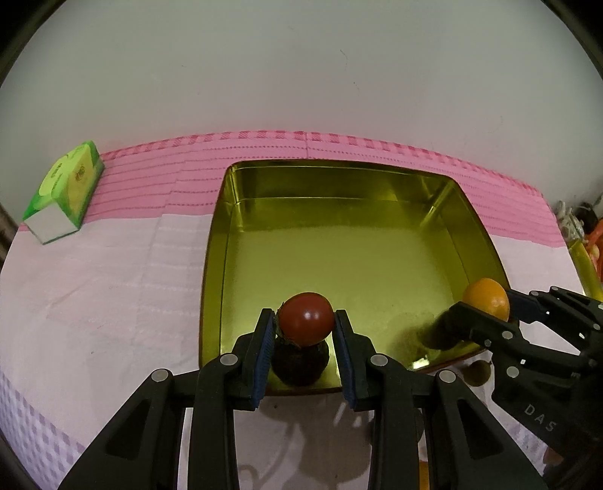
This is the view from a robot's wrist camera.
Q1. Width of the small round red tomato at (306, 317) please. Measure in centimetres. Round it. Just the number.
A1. 3

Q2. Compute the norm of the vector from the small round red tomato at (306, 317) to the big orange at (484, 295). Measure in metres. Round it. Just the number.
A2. 0.12

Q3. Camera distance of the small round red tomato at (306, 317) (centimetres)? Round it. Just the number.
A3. 10

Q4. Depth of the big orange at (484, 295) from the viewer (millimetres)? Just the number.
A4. 121

